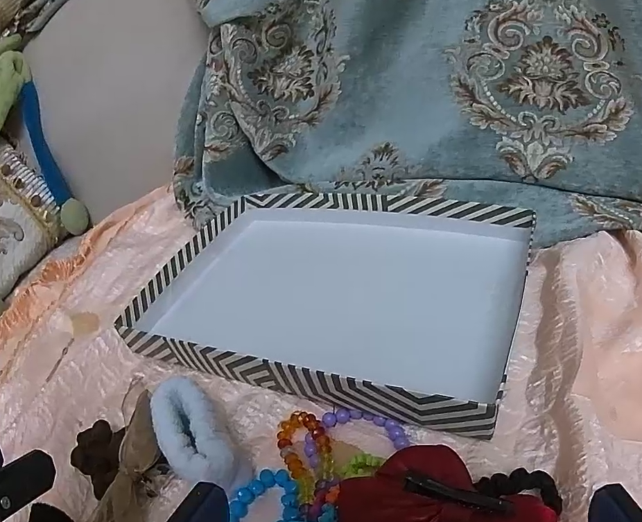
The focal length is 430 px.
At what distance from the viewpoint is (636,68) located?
12.90 inches

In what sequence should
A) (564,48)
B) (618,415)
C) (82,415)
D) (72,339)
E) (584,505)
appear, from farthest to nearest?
(72,339) > (564,48) > (82,415) > (618,415) > (584,505)

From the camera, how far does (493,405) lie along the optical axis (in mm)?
202

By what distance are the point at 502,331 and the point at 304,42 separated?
44.1 cm

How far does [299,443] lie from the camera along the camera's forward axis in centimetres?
25.4

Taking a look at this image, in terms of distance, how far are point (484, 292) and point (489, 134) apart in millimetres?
203

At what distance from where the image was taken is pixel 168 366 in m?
0.35

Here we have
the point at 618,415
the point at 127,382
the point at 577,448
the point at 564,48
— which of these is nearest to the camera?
the point at 577,448

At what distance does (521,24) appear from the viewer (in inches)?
15.42

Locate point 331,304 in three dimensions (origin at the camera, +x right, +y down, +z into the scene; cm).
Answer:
(0.8, 3.7, 35.8)

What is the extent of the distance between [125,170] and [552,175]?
2.278 feet

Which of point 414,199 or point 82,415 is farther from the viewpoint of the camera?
point 414,199

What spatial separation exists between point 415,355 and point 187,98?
0.47 m

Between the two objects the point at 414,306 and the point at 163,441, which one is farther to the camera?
the point at 414,306

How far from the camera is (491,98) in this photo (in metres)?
0.42

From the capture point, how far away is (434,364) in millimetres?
279

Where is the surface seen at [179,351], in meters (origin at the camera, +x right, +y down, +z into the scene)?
(-0.113, 0.065, 0.319)

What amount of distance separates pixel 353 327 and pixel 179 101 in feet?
1.66

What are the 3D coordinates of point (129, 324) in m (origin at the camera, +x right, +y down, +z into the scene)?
(-0.182, 0.049, 0.372)

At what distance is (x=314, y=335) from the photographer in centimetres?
33.2

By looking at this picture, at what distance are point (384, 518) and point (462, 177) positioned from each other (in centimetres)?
37.4

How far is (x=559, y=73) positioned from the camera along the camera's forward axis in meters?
0.38

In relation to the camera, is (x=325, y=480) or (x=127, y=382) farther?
(x=127, y=382)
